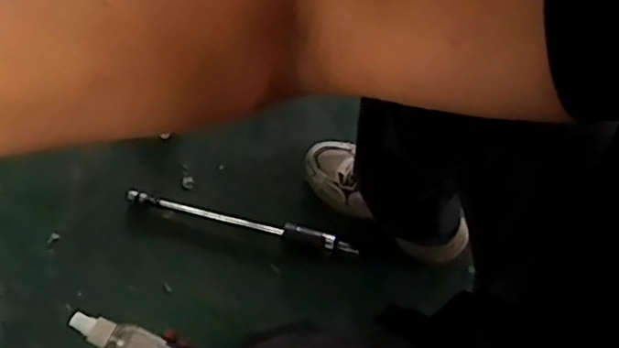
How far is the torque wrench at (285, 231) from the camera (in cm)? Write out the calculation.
Edges: (127, 190), (359, 251)
Actual size parallel to the image plane ~ 37.6 cm
Apparent size = sqrt((359 - 127)**2 + (251 - 190)**2) = 240 px
Focal length ~ 620 px
Distance = focal length * actual size / apparent size = 620 * 37.6 / 240 = 97.1 cm
